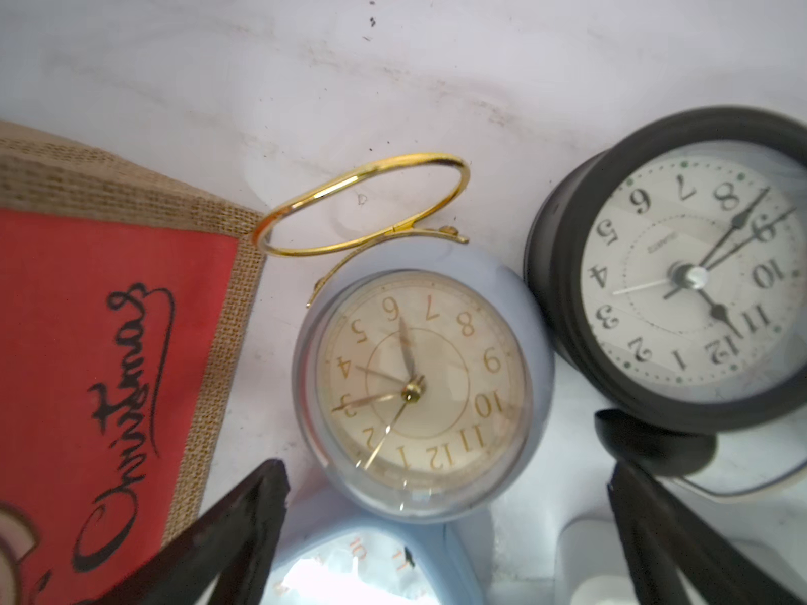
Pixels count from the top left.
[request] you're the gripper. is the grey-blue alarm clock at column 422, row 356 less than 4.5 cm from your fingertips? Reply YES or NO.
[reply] YES
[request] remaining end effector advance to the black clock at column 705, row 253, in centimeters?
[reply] roughly 2.4 cm
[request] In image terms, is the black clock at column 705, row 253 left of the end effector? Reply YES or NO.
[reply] NO
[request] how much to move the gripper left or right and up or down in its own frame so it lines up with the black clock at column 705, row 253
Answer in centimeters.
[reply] right 7.0 cm and up 5.5 cm
